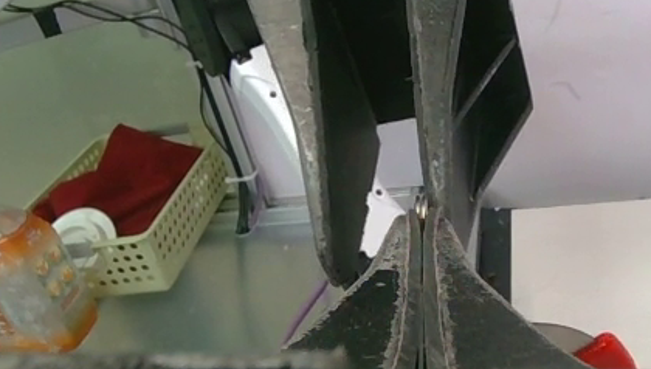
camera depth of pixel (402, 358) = 7.6 cm
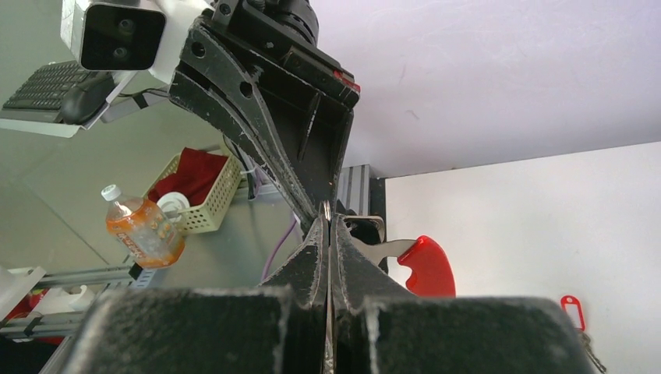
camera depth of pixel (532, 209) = 59.6 cm
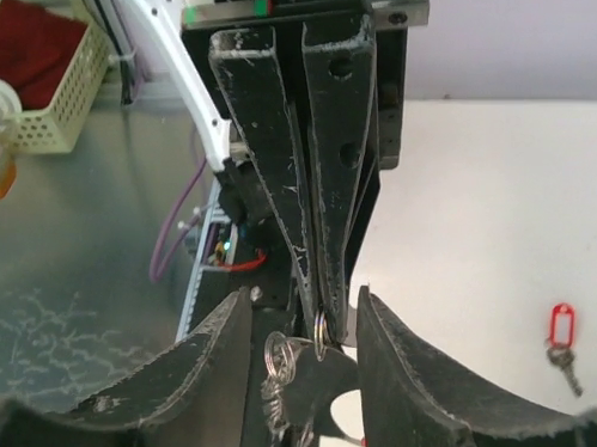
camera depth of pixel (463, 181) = 66.0 cm
